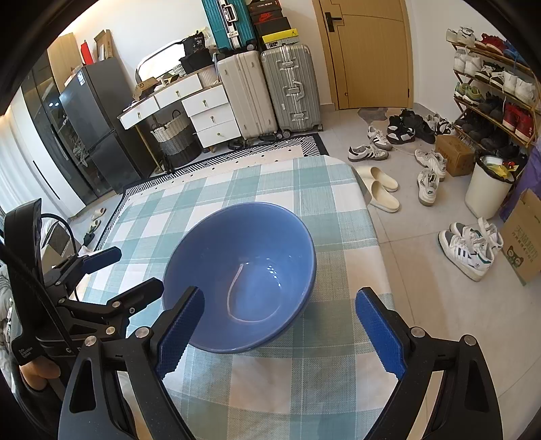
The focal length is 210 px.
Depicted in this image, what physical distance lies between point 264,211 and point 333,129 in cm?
165.6

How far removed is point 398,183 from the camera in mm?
1020

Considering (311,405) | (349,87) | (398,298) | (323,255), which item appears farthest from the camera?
(349,87)

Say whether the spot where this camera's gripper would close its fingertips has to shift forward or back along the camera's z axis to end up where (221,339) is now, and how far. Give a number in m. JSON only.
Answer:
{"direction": "forward", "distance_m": 0.070}

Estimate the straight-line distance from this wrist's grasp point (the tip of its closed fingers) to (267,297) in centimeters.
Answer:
14.1

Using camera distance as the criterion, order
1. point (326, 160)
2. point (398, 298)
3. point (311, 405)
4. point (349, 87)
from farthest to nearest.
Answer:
point (349, 87) → point (398, 298) → point (326, 160) → point (311, 405)

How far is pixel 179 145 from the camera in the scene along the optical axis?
1.655 m

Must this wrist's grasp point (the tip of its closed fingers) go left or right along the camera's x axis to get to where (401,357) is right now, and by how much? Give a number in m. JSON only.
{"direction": "right", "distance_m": 0.045}

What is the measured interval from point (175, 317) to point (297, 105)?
168.8 cm

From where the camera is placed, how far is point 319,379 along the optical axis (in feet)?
0.684

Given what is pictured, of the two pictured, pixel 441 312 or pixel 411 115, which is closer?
pixel 441 312

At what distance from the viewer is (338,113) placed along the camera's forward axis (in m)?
1.807

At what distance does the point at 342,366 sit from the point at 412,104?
8.741 feet

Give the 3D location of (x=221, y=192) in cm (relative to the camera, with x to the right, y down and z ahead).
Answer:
(-14.0, -10.1, 48.4)

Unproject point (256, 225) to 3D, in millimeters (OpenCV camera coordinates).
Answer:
(-30, -11, 275)

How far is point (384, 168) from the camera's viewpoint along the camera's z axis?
112.7cm

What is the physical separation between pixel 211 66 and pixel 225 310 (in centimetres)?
171.7

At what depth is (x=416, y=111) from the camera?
1.698 metres

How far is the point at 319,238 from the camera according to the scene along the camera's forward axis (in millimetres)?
341

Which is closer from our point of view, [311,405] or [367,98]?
[311,405]

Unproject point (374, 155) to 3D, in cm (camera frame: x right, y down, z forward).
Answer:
(60.5, -50.2, 116.7)

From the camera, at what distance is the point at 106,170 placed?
1.641m

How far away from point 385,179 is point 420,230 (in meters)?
0.362

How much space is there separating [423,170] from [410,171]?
11.5 cm

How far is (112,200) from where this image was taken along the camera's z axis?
1.888 metres

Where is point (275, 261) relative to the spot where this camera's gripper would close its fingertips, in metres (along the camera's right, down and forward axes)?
(-0.007, 0.000, 0.148)

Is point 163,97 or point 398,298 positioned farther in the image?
point 163,97
